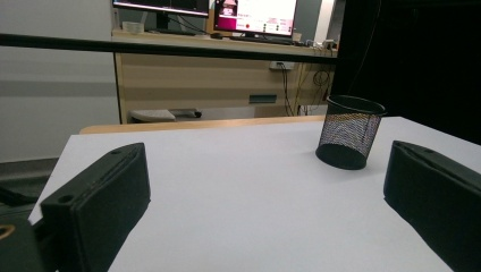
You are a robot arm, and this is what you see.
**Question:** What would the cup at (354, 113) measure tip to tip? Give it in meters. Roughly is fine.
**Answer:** around 0.12 meters

